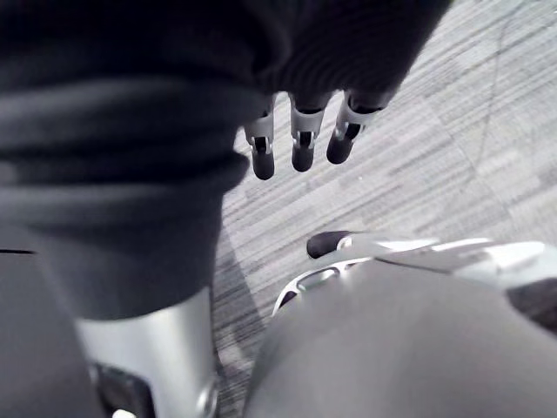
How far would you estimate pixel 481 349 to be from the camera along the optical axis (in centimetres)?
9.8

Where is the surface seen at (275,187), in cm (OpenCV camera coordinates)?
(1.1, -8.2, 67.1)

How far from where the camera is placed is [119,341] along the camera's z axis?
0.071 meters

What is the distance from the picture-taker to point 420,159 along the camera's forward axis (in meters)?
0.565

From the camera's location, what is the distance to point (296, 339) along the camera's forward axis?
0.476 ft

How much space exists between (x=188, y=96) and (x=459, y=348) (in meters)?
0.126

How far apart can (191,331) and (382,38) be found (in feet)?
0.311

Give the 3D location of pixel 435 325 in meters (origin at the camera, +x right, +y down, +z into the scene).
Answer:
(0.073, 0.047, 0.116)

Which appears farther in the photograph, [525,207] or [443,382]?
[525,207]

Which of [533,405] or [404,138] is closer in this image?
[533,405]

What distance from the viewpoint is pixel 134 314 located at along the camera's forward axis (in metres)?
0.069

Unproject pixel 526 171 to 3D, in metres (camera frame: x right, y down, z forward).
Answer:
(0.492, -0.094, 0.500)

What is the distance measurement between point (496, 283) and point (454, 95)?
22.66 inches

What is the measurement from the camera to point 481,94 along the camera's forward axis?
538mm

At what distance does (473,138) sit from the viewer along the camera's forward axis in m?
0.536

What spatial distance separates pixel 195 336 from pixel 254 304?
59.8 centimetres

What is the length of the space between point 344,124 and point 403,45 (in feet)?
0.231

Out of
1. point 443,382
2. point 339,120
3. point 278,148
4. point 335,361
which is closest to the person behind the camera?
point 443,382

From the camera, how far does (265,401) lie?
122 millimetres

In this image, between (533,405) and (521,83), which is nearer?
(533,405)

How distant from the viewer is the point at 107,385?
2.99 inches

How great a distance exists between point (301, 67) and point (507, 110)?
671 mm

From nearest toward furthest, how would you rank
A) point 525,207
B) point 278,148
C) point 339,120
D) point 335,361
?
1. point 335,361
2. point 339,120
3. point 525,207
4. point 278,148
